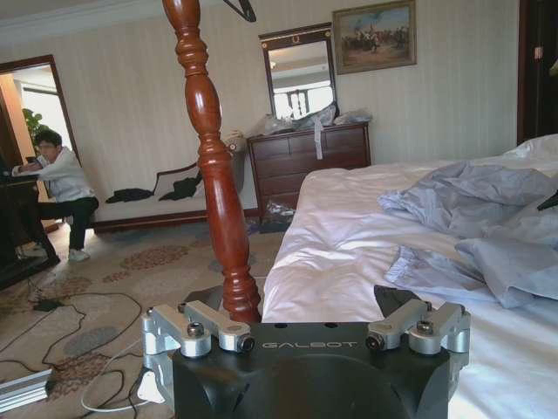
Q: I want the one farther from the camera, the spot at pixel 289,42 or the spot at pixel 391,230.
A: the spot at pixel 289,42
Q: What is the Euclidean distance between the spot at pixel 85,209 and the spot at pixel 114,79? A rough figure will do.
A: 5 ft
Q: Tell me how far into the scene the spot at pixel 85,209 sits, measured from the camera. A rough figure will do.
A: 11 ft
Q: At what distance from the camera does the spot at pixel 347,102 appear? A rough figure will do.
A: 12 ft
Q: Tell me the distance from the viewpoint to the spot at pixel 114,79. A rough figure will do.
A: 13 ft
